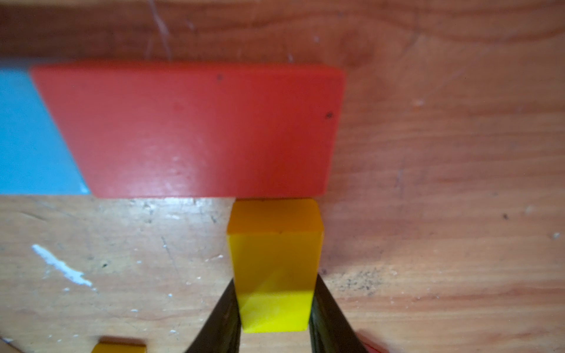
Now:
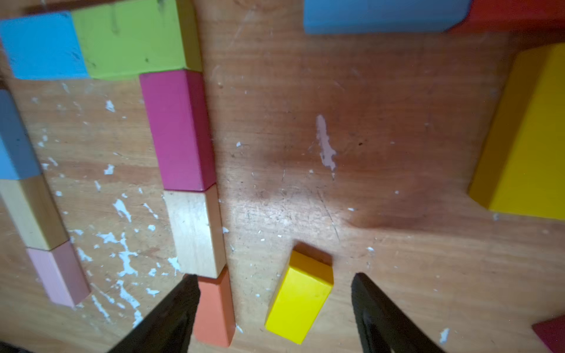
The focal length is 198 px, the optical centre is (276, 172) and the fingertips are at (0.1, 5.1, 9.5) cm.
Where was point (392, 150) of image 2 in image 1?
[144, 267]
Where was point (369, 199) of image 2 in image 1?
[147, 301]
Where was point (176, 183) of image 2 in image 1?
out of view
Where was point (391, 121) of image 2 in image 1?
[127, 246]
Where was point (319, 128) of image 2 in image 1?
[44, 256]
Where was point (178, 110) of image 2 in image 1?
out of view
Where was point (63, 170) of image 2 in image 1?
out of view
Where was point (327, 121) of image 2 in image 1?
[49, 249]
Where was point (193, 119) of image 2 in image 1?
out of view
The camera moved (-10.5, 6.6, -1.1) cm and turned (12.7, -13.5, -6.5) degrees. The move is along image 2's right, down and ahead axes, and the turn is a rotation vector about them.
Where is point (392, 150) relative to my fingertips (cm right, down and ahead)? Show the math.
In image 1: (144, 267)
Lens distortion: small
With the camera's turn undone = (144, 267) rotated by (-12.7, 13.5, 6.5) degrees = (180, 297)
Parallax in x = 180 - 392 = -212 px
Pixels from centre = 180 - 276 = -96 px
Depth = (focal length * move right - pixels from centre * move ahead) / parallax = (198 * (-10.5) - (-96) * (-1.1)) / (-212) = (-2079 - 105.6) / (-212) = -2184.6 / (-212) = 10.3 cm
Right of the camera = (x - centre x) * depth / focal length = (392 - 276) * 10.3 / 198 = 6.0 cm
Down from the camera = (y - centre y) * depth / focal length = (150 - 172) * 10.3 / 198 = -1.1 cm
From the fingertips = (right, down, depth) - fingertips = (6.0, -1.1, 10.3) - (0.1, 5.1, 9.5) = (5.9, -6.2, 0.8) cm
Between the fingers? no
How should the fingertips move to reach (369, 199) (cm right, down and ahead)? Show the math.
In image 1: (147, 301)
Lens distortion: small
With the camera's turn undone = (147, 301) rotated by (-12.7, 13.5, 6.5) degrees = (174, 336)
Parallax in x = 174 - 369 = -195 px
Pixels from centre = 174 - 276 = -102 px
Depth = (focal length * move right - pixels from centre * move ahead) / parallax = (198 * (-10.5) - (-102) * (-1.1)) / (-195) = (-2079 - 112.2) / (-195) = -2191.2 / (-195) = 11.2 cm
Right of the camera = (x - centre x) * depth / focal length = (369 - 276) * 11.2 / 198 = 5.3 cm
Down from the camera = (y - centre y) * depth / focal length = (199 - 172) * 11.2 / 198 = 1.5 cm
From the fingertips = (right, down, depth) - fingertips = (5.3, 1.5, 11.2) - (0.1, 5.1, 9.5) = (5.2, -3.6, 1.7) cm
Between the fingers? no
